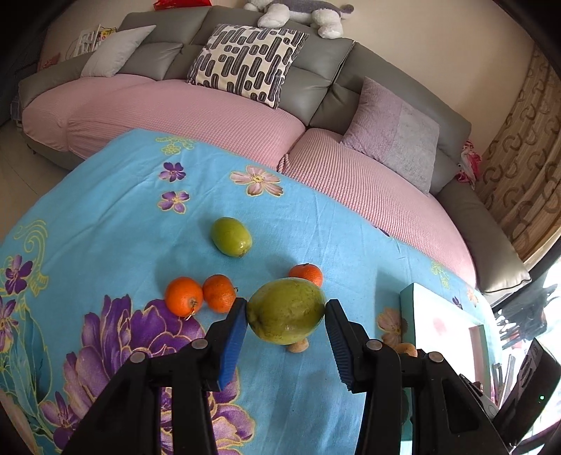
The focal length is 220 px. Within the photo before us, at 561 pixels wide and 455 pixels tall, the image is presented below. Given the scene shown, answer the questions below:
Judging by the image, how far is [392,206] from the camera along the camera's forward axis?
1.562 ft

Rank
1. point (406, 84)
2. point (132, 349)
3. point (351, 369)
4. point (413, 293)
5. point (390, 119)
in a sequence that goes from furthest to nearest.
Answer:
point (406, 84) > point (390, 119) > point (413, 293) > point (132, 349) > point (351, 369)

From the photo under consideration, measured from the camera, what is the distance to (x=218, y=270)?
0.218m

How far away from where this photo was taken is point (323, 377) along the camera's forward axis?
0.181 meters

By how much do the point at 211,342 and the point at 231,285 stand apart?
112 millimetres

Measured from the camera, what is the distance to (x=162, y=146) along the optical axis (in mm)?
294

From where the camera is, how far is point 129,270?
170 mm

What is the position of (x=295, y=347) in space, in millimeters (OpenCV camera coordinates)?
(11, 93, 182)

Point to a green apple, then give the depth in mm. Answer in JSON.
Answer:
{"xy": [231, 235], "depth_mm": 220}

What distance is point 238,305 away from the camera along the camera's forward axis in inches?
4.05

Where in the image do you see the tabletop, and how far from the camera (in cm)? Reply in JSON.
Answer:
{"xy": [105, 217], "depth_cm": 18.6}

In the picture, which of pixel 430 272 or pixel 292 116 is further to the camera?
pixel 292 116

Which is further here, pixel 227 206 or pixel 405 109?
pixel 405 109

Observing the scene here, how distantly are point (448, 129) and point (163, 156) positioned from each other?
1.191m

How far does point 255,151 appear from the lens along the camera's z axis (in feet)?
1.416

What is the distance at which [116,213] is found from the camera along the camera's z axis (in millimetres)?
196

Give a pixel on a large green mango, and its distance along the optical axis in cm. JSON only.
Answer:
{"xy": [286, 310], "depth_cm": 10.3}

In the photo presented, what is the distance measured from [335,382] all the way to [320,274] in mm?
119

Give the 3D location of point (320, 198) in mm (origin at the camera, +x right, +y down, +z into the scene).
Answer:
(64, -85, 366)

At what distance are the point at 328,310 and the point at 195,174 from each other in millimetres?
275
